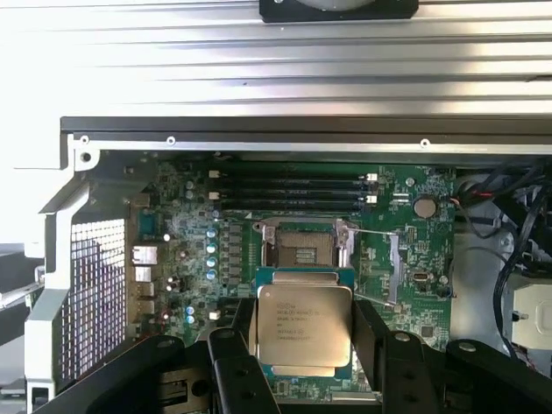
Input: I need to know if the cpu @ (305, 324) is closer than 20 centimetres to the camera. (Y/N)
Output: Y.
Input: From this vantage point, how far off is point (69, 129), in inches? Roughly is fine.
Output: 8
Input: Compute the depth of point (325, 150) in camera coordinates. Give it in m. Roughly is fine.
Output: 0.19
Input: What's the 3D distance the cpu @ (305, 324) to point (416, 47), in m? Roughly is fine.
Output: 0.32
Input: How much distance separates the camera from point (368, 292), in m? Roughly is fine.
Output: 0.34
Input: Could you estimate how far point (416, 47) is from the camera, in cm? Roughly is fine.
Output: 35
